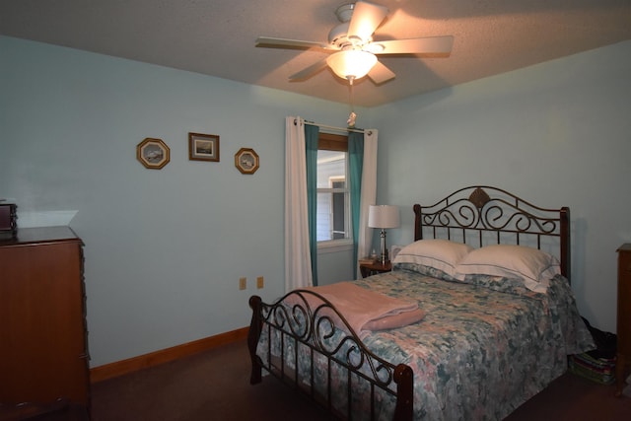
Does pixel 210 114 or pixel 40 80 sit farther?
pixel 210 114

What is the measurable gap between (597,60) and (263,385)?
11.9 ft

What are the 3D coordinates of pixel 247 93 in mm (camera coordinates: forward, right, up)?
(3406, -684, 1188)

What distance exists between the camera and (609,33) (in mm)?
2379

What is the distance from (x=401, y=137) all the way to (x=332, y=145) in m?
0.85

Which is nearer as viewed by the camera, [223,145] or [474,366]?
[474,366]

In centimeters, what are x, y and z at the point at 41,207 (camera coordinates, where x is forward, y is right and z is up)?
(246, -200, 2)

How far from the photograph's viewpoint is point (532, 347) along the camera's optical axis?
7.18ft

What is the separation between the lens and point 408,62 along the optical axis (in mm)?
2869

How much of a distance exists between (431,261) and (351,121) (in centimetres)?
158

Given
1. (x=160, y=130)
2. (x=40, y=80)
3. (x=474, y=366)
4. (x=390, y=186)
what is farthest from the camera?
(x=390, y=186)

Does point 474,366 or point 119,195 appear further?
point 119,195

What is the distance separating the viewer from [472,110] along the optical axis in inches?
134

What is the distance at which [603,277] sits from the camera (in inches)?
105

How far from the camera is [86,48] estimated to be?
255 centimetres

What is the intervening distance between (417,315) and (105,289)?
2406 millimetres

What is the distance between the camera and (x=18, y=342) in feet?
5.85

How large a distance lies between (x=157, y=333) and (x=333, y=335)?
6.04 feet

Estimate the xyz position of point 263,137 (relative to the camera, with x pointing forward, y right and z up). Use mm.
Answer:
(3545, -545, 769)

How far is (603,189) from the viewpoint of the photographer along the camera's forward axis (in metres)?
2.65

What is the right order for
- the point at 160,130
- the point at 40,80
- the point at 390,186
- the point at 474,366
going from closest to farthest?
the point at 474,366 < the point at 40,80 < the point at 160,130 < the point at 390,186

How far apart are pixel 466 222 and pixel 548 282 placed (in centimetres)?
107

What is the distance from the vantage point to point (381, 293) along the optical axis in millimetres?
2584
